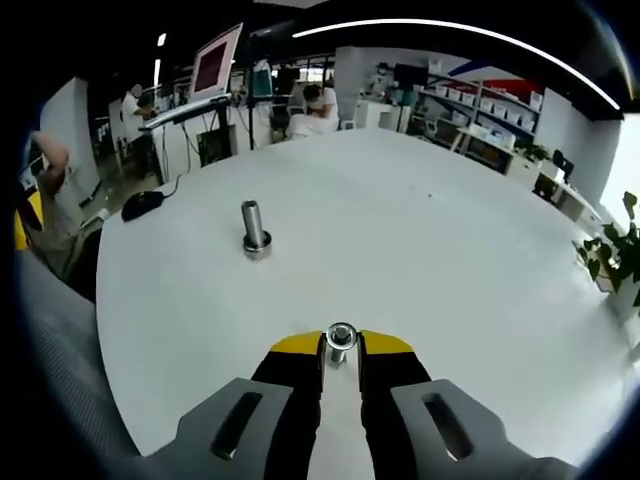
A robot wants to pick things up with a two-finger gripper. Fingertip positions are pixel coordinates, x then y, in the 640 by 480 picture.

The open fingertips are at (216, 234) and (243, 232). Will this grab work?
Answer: No

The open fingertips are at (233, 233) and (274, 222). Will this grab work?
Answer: Yes

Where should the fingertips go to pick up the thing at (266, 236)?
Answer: [[236, 230], [271, 225]]

